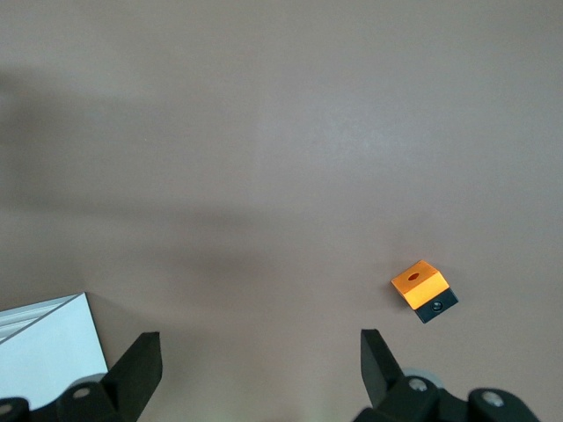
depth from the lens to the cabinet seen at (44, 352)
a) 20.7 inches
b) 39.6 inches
a

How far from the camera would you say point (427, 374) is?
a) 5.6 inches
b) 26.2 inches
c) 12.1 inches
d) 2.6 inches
b

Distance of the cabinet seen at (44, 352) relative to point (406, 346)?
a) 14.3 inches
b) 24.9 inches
b

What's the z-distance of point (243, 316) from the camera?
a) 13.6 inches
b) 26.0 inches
b

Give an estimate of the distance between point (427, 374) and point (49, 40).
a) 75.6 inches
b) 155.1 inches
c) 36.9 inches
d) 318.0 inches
c

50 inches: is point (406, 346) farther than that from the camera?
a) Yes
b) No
b

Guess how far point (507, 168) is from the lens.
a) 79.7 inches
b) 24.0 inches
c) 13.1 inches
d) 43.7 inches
b

